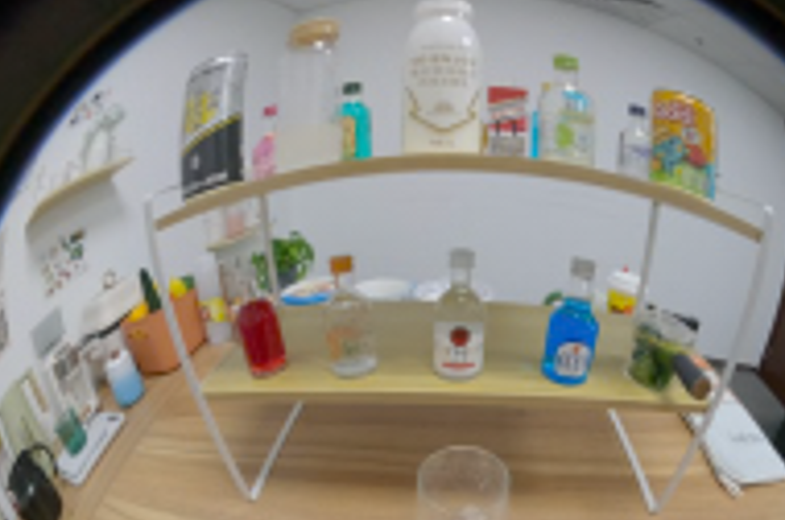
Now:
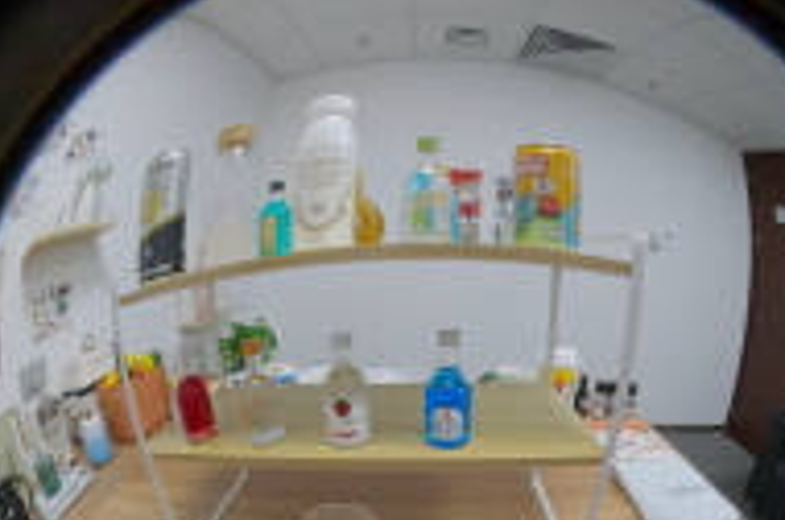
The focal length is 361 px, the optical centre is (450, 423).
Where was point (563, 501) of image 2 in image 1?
[639, 436]
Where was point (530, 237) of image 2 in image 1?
[674, 180]
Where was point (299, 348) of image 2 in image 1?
hidden
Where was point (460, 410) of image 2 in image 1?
[588, 346]
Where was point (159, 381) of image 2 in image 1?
[193, 306]
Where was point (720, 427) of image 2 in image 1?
[754, 369]
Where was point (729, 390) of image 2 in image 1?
[765, 334]
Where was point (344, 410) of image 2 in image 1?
[462, 339]
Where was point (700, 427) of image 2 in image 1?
[735, 365]
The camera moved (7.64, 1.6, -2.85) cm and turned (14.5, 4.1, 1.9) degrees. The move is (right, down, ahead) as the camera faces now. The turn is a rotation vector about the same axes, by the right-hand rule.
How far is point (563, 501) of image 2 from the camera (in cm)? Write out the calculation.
Match in image 1: (639, 436)
Lens distortion: too large to triangulate
Estimated depth ≈ 50.2 cm
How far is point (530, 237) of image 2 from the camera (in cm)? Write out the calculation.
Match in image 1: (674, 180)
Lens distortion: too large to triangulate
Estimated depth ≈ 24.5 cm
